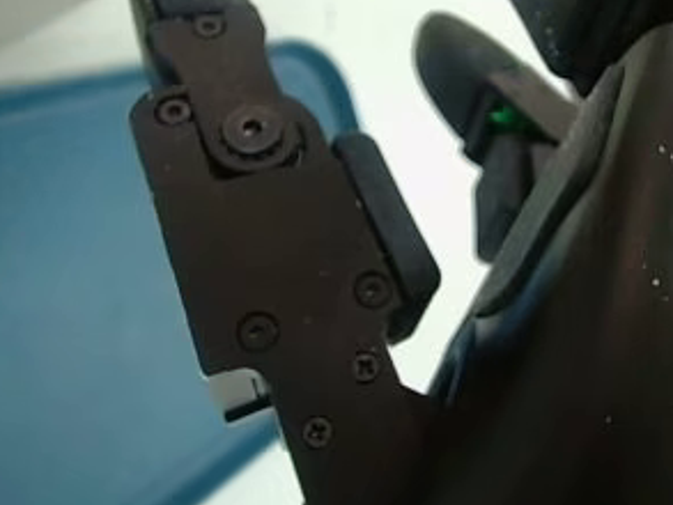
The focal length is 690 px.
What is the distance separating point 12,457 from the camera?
0.229 meters

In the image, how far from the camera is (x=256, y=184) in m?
0.082

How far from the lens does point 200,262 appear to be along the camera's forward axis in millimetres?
79

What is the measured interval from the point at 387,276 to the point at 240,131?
0.025 m

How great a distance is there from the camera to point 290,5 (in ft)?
1.047

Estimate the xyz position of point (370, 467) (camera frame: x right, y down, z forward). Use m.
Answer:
(0.004, 0.021, 0.072)

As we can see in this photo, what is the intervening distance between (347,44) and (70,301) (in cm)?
18.1

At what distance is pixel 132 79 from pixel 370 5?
15.0 centimetres

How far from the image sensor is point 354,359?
0.247 feet

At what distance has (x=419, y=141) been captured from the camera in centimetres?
37.5

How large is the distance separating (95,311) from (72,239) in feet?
0.082

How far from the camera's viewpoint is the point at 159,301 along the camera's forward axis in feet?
0.864

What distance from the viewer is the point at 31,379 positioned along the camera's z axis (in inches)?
9.17

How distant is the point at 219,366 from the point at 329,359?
11 millimetres

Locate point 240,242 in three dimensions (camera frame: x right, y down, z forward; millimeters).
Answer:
(-11, -1, 80)

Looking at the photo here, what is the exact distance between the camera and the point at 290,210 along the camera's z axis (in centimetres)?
8.1

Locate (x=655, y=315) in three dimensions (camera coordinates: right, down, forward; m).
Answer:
(0.027, 0.005, 0.055)
